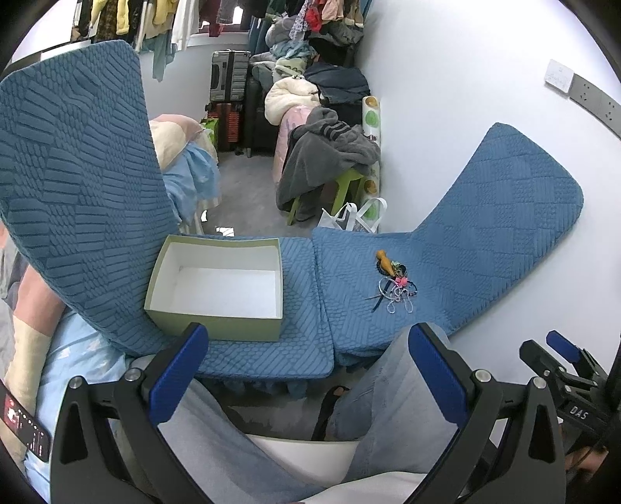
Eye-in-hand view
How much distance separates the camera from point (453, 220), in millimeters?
around 585 millimeters
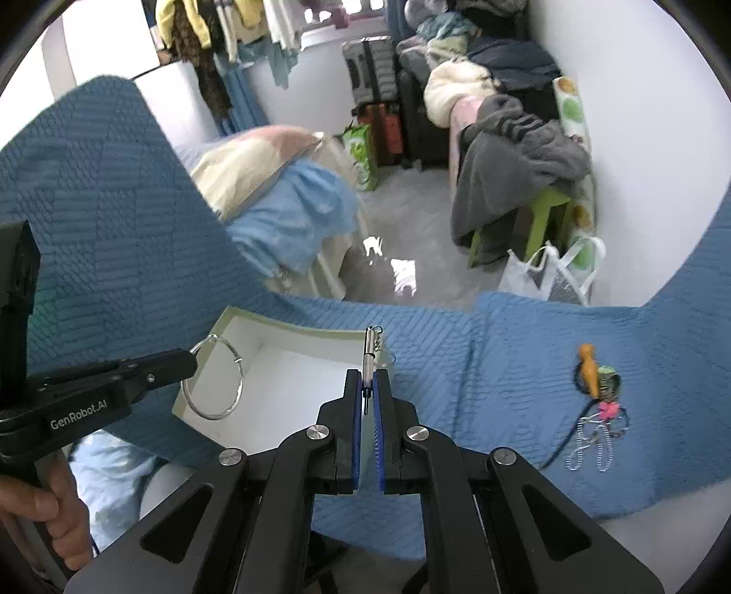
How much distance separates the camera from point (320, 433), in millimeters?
around 79 millimeters
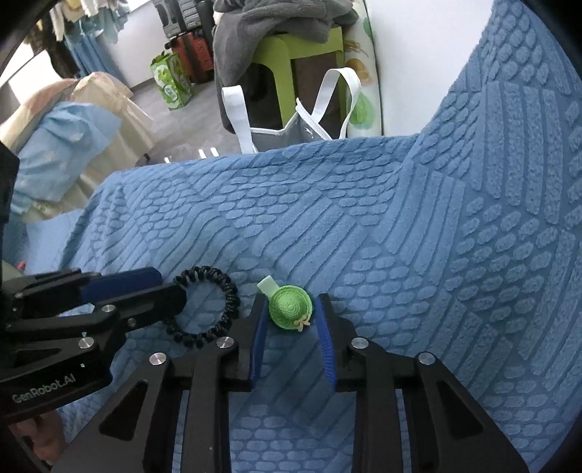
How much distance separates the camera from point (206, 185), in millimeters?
around 170 millimeters
